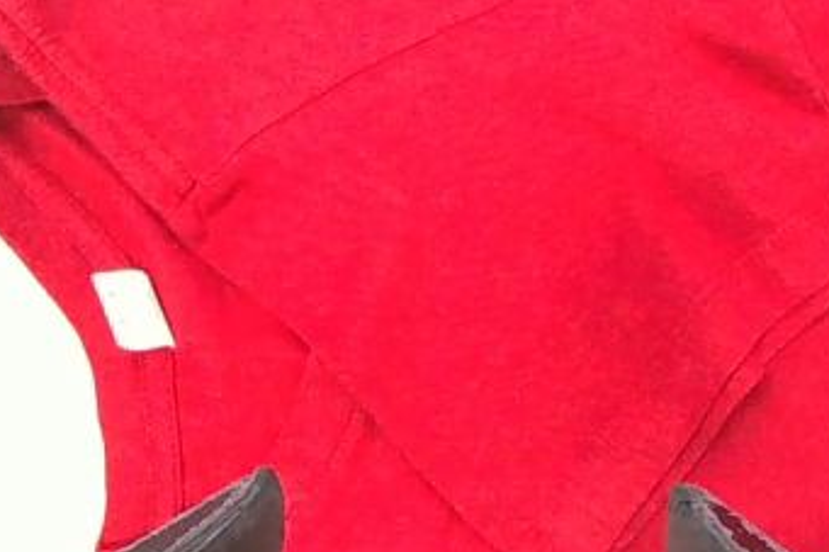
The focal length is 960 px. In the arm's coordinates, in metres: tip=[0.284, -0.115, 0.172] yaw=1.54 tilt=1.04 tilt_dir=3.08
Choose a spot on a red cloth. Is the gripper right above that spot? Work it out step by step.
Red cloth: at (494, 127)
Where the gripper would land: (472, 521)
Gap right in the image ≈ 0.005 m
Gap up in the image ≈ 0.129 m
Image right, in the arm's axes = (cos(yaw), sin(yaw)) = (cos(1.54), sin(1.54)) = (0.031, 1.000)
Image up, in the arm's axes = (-sin(yaw), cos(yaw)) = (-1.000, 0.031)
Move = gap right · image right + gap up · image up = 0.005 · (0.031, 1.000) + 0.129 · (-1.000, 0.031) = (-0.129, 0.009) m
Goal = tip + move = (0.284, -0.115) + (-0.129, 0.009) = (0.155, -0.106) m
Distance to move = √((-0.129)² + 0.009²) = 0.129 m
Lined up (within 0.02 m)? 0.129 ≥ 0.02, so no
